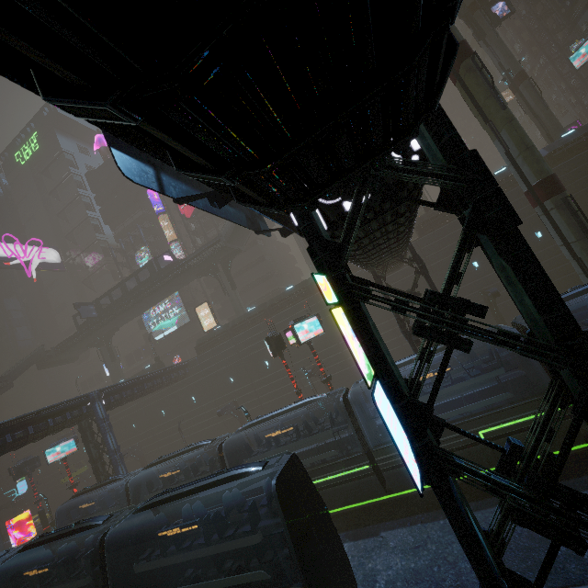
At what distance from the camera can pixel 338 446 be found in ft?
56.2

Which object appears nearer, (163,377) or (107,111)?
(107,111)

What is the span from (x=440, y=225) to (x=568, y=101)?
45.3 m

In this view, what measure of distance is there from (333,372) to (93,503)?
22742 mm

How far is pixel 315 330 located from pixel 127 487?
656 inches

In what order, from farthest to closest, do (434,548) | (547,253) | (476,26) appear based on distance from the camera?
(476,26)
(547,253)
(434,548)

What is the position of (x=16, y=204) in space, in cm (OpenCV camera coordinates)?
(-7108, -2291, 7519)

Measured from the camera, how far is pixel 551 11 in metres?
46.0

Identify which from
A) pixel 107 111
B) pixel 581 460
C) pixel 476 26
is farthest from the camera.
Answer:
pixel 476 26

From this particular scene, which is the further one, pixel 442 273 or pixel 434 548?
pixel 442 273

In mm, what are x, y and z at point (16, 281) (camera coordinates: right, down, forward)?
(-71607, -3196, 75750)

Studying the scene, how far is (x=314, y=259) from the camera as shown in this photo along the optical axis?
202 inches

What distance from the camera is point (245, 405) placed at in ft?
119

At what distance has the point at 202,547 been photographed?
33.4 feet

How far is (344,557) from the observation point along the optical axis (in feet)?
33.3

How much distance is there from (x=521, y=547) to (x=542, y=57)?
7325 centimetres

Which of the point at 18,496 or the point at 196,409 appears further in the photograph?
the point at 18,496

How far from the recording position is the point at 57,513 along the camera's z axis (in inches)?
878

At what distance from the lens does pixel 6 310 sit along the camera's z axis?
233 ft

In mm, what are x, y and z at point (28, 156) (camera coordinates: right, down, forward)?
(-65476, -33929, 72625)

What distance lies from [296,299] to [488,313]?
63.1 feet

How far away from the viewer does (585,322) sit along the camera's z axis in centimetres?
1280

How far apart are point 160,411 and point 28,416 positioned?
20203 mm
